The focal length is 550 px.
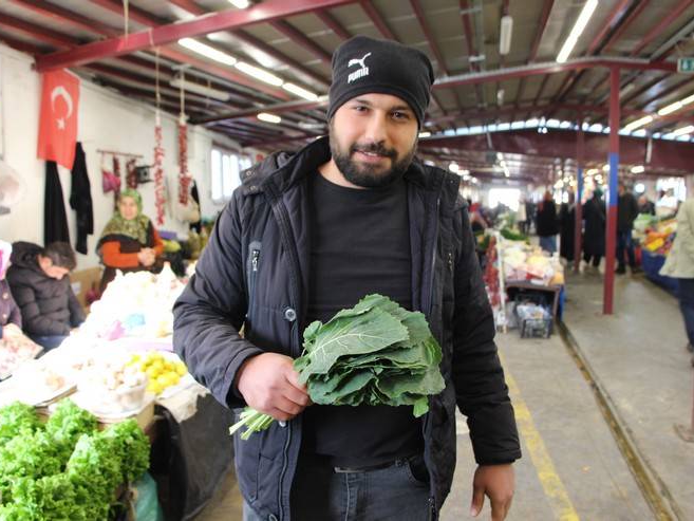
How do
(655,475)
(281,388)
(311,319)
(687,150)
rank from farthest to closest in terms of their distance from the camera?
(687,150)
(655,475)
(311,319)
(281,388)

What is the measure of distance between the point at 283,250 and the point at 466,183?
111ft

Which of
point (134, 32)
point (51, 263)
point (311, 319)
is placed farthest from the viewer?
point (134, 32)

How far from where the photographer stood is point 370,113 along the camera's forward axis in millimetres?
1487

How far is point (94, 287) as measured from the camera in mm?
8754

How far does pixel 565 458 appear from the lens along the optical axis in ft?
13.7

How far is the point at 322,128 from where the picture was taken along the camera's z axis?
15.9m

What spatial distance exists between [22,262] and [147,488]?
11.2 ft

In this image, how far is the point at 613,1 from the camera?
718cm

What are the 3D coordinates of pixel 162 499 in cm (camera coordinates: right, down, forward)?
(-113, 146, 333)

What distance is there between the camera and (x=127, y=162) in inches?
393

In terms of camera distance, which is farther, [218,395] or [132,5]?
[132,5]

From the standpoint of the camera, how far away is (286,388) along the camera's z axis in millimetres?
1246

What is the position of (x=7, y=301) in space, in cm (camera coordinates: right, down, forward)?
(-292, 35, 467)

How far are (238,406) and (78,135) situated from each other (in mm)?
8423

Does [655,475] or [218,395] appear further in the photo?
[655,475]

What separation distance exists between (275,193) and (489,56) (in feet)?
31.4

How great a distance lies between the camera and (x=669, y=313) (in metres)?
8.62

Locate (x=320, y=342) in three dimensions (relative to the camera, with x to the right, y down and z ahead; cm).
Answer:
(-6, 19, 128)

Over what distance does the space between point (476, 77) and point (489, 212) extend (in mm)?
15918

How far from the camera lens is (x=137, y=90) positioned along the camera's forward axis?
33.3ft

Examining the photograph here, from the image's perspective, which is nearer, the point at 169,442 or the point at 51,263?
the point at 169,442

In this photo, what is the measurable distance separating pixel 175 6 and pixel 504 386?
5884 millimetres
